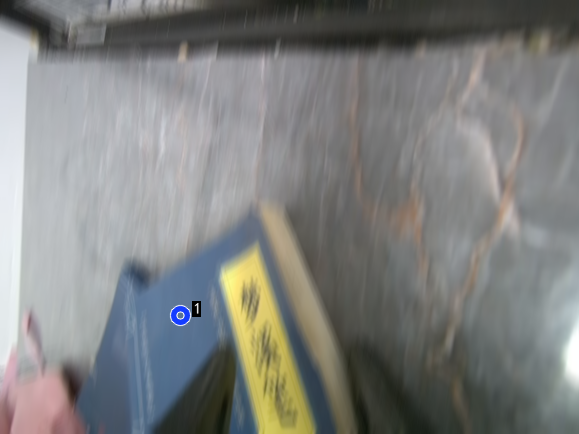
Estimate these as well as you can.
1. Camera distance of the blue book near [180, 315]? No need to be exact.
Around 0.13 m.
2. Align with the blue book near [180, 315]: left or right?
Left.
